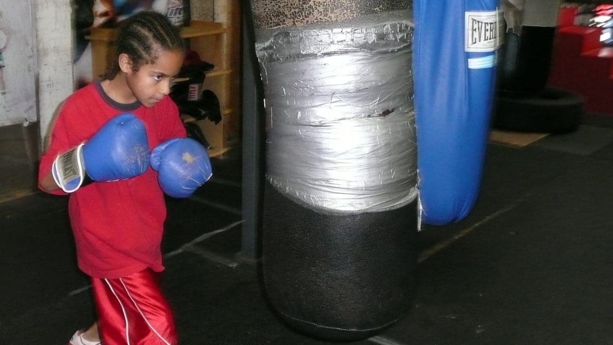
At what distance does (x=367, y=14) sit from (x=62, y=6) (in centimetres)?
278

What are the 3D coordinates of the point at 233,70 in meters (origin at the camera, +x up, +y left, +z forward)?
(0.78, 0.56, 4.76)

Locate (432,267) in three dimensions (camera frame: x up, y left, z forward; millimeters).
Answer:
(-449, -594, 2945)

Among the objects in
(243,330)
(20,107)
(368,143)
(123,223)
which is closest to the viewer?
(368,143)

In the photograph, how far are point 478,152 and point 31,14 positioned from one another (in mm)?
2638

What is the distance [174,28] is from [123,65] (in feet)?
0.59

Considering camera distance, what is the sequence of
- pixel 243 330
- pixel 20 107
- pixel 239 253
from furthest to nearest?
pixel 20 107 > pixel 239 253 > pixel 243 330

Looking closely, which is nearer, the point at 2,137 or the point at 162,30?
the point at 162,30

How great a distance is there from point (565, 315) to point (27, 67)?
10.1 feet

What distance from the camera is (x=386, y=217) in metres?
1.52

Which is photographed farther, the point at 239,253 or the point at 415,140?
the point at 239,253

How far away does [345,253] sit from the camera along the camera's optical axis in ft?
4.87

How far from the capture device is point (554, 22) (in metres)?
5.08

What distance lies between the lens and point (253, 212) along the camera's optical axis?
2922mm

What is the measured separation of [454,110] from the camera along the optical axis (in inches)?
82.3

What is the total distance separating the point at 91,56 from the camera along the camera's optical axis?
3.91 meters

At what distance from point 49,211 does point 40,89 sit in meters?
0.72

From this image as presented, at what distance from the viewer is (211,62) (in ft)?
14.9

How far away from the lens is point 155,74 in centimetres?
165

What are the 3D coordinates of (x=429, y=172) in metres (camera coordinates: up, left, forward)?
(0.00, -0.43, 2.16)

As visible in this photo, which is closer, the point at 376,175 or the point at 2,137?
the point at 376,175

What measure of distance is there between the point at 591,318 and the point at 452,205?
0.82m

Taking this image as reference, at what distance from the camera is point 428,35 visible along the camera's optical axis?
80.4 inches
